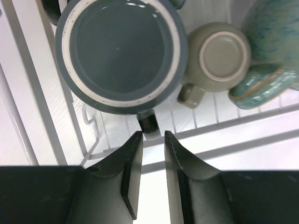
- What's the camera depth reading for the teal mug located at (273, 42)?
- 13.5 centimeters
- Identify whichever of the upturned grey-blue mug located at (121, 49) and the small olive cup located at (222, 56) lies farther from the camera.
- the small olive cup
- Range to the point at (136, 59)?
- 11.3 centimeters
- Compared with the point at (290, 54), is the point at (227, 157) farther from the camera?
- yes
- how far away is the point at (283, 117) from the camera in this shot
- 24.6 centimeters
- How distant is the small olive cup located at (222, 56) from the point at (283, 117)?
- 16.7 centimeters
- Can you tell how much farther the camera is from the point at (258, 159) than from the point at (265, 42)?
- 13.4 centimeters
